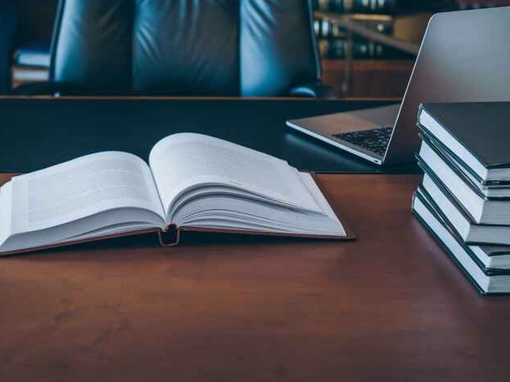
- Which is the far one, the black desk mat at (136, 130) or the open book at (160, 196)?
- My answer is the black desk mat.
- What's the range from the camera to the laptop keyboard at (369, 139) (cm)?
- The laptop keyboard at (369, 139) sits about 186.2 cm away.
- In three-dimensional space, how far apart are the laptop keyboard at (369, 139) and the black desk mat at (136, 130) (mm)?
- It comes to 356 mm.
